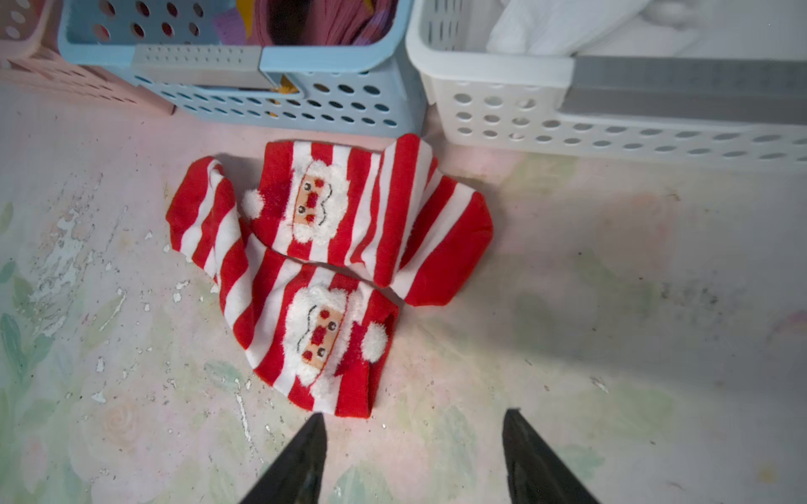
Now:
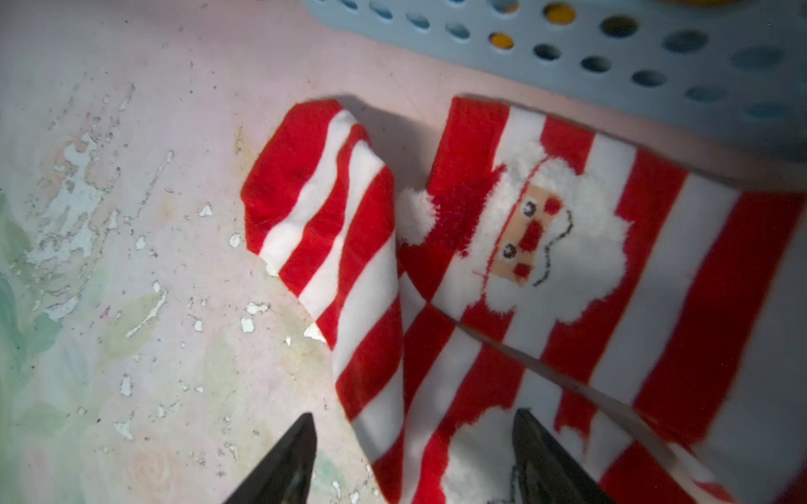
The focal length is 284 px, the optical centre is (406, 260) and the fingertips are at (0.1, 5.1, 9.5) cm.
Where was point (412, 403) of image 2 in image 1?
[264, 306]
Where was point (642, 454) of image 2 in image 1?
[378, 295]
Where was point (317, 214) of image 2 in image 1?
[208, 217]
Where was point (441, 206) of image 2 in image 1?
[265, 195]
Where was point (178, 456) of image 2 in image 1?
[137, 401]
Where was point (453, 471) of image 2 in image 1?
[288, 333]
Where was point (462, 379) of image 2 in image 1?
[289, 284]
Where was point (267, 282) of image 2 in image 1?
[187, 267]
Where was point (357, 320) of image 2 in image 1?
[227, 268]
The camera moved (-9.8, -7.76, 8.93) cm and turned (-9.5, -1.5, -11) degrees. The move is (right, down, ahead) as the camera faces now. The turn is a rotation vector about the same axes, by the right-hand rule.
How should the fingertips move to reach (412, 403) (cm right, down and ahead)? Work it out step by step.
Match in image 1: (264, 306)
Lens distortion: small
Without the rotation = (264, 306) rotated by (9.5, 1.5, 11) degrees = (272, 232)
Disparity in y = 232 - 403 = -171 px
Pixels from centre = 232 - 260 = -28 px
Depth = (focal length * move down - pixels from centre * move ahead) / disparity = (284 * (-7.76) - (-28) * 8.93) / (-171) = (-2203.84 - (-250.04)) / (-171) = -1953.8 / (-171) = 11.4 cm
Right of the camera: about 0.2 cm
Down from the camera: about 5.3 cm
Offset = (right, down, depth) - fingertips = (0.2, 5.3, 11.4) - (0.1, 5.1, 9.5) = (0.1, 0.2, 1.9) cm
Is that point where the fingertips would close? no
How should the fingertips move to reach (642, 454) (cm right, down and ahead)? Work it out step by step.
Match in image 1: (378, 295)
Lens distortion: small
Without the rotation = (378, 295) rotated by (9.5, 1.5, 11) degrees = (384, 243)
Disparity in x = 384 - 642 = -258 px
Pixels from centre = 384 - 406 = -22 px
Depth = (focal length * move right - pixels from centre * move ahead) / disparity = (284 * (-9.8) - (-22) * 8.93) / (-258) = (-2783.2 - (-196.46)) / (-258) = -2586.74 / (-258) = 10.0 cm
Right of the camera: about 8.3 cm
Down from the camera: about 6.4 cm
Offset = (right, down, depth) - fingertips = (8.3, 6.4, 10.0) - (0.1, 5.1, 9.5) = (8.2, 1.3, 0.5) cm
Is that point where the fingertips would close? no
